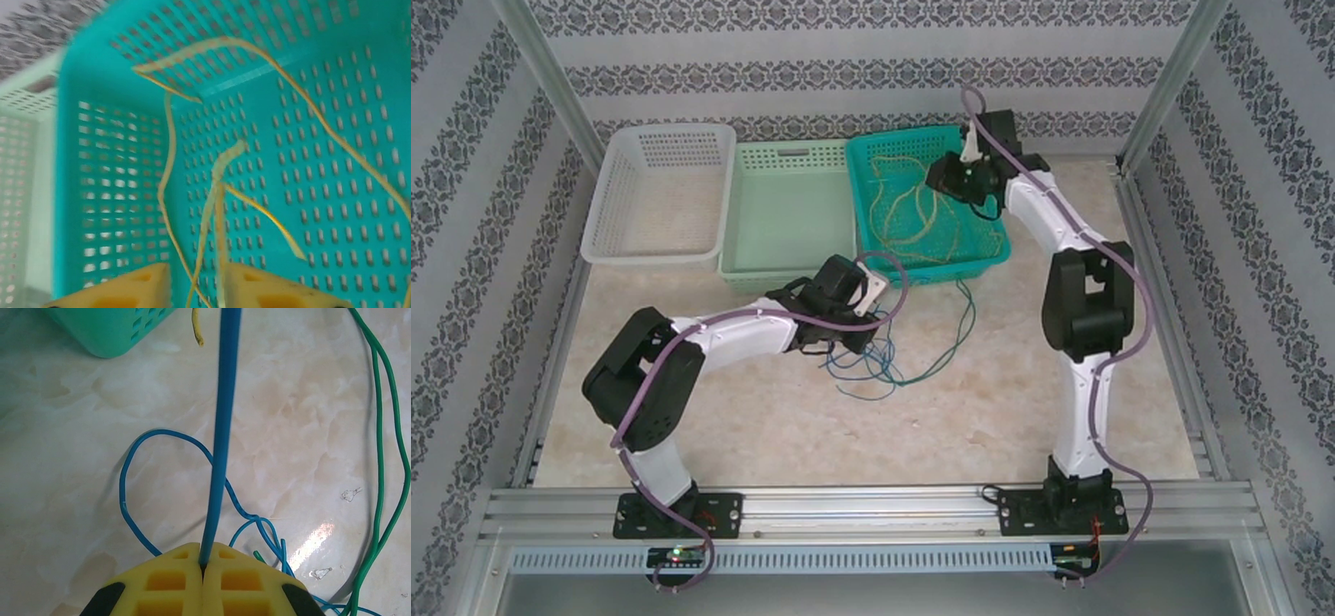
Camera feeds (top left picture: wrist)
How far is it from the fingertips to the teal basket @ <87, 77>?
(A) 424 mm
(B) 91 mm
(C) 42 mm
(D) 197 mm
D
